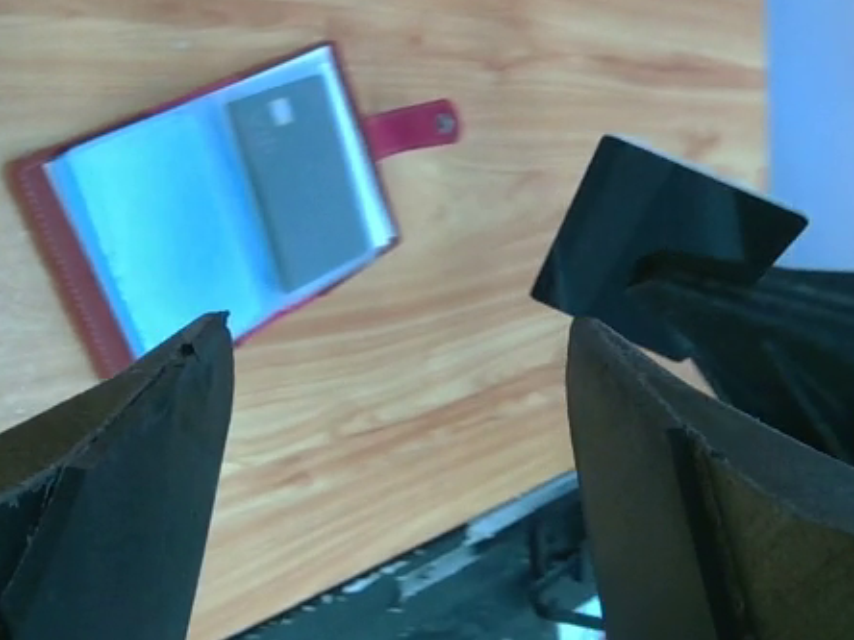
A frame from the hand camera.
Query: The grey credit card right of hand?
(A) Yes
(B) No
Result: B
Query: How far should the grey credit card near [285, 123] move left/right, up/down and forward/back, in the camera's frame, to reach where the card holder near [206, 206] is?
(A) left: 28 millimeters; down: 36 millimeters; back: 26 millimeters
(B) right: 28 millimeters; down: 36 millimeters; back: 26 millimeters
(C) left: 28 millimeters; up: 36 millimeters; back: 26 millimeters
(D) right: 28 millimeters; up: 36 millimeters; back: 26 millimeters
Result: A
